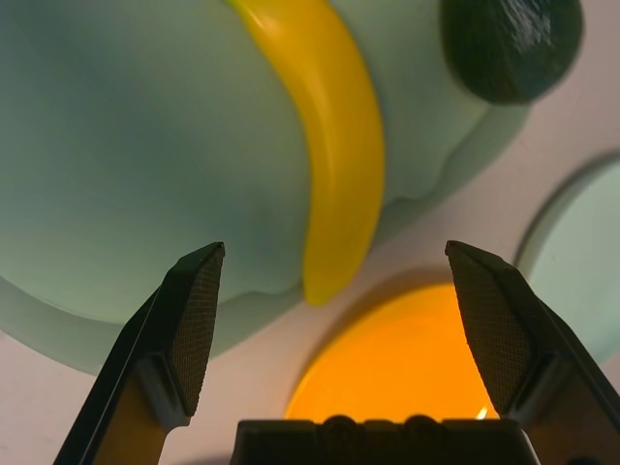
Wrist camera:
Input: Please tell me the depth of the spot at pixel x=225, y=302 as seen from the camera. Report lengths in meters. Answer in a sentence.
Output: The depth of the spot at pixel x=225, y=302 is 0.198 meters.
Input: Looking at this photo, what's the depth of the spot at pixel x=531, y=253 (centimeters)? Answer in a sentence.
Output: Relative to the camera, the spot at pixel x=531, y=253 sits at a depth of 28.5 centimeters.
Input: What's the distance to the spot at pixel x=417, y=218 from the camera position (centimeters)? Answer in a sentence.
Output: Measured from the camera, the spot at pixel x=417, y=218 is 23.1 centimeters away.
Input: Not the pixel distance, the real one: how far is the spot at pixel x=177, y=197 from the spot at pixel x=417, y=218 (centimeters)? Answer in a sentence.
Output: The 3D distance between the spot at pixel x=177, y=197 and the spot at pixel x=417, y=218 comes to 13.9 centimeters.
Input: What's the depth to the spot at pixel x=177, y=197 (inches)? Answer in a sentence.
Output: The range from the camera to the spot at pixel x=177, y=197 is 6.8 inches.
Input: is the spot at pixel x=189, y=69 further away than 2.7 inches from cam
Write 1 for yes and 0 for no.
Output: 1
